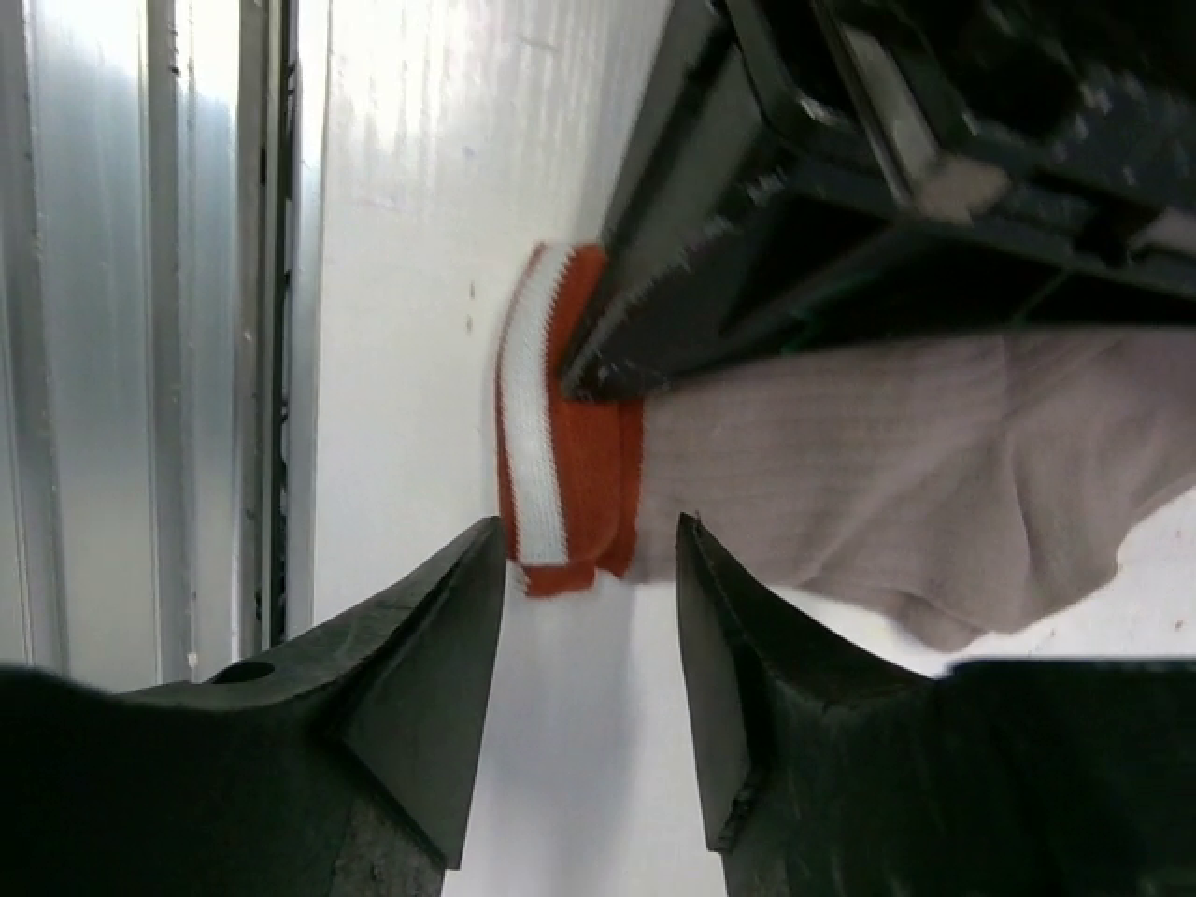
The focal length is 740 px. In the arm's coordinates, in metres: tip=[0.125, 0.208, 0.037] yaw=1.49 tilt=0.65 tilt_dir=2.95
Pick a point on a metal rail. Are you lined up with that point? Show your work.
Metal rail: pixel (169, 337)
Spot straight below the gripper: (585, 521)
Error right in the image ≈ -0.090 m
Error up in the image ≈ 0.039 m
Image right, in the arm's axes = (cos(yaw), sin(yaw)) = (cos(1.49), sin(1.49)) = (0.081, 0.997)
Image up, in the arm's axes = (-sin(yaw), cos(yaw)) = (-0.997, 0.081)
Move = error right × image right + error up × image up = -0.090 × (0.081, 0.997) + 0.039 × (-0.997, 0.081) = (-0.046, -0.087) m
New position = tip + move = (0.125, 0.208) + (-0.046, -0.087) = (0.079, 0.121) m
Distance to move = √((-0.046)² + (-0.087)²) = 0.098 m
Lined up (within 0.02 m)? 0.098 ≥ 0.02, so no
